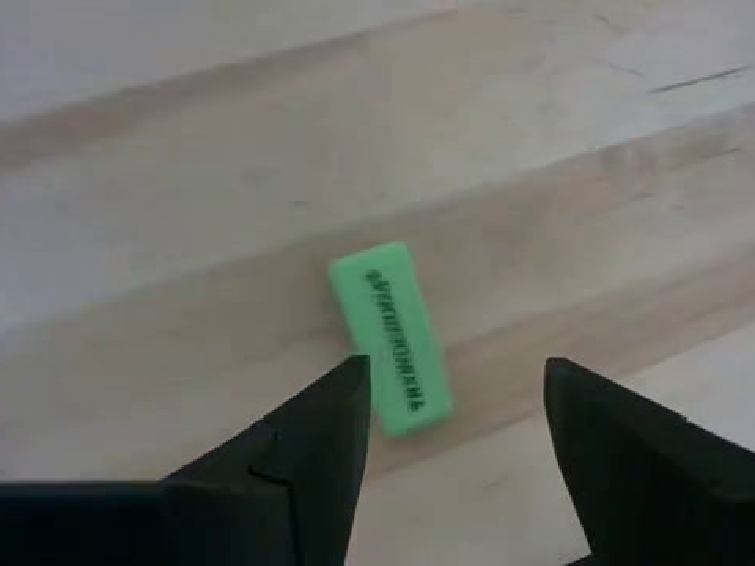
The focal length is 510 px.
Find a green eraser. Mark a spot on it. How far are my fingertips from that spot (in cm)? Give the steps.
Where the fingertips would meet: pixel (459, 376), depth ≈ 11.0 cm
Green eraser: pixel (394, 337), depth ≈ 14.3 cm
Forward = object depth − fingertip depth = 14.3 − 11.0 = 3.3 cm
Right of the fingertips ≈ -1.5 cm
Down from the fingertips ≈ -0.5 cm
Total distance = √(forward² + right² + down²) = √(3.3² + (-1.5)² + (-0.5)²) = 3.7 cm
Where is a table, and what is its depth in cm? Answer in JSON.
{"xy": [659, 187], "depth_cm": 15.9}
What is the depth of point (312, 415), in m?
0.077
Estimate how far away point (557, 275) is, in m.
0.158
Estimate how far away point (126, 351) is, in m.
0.135
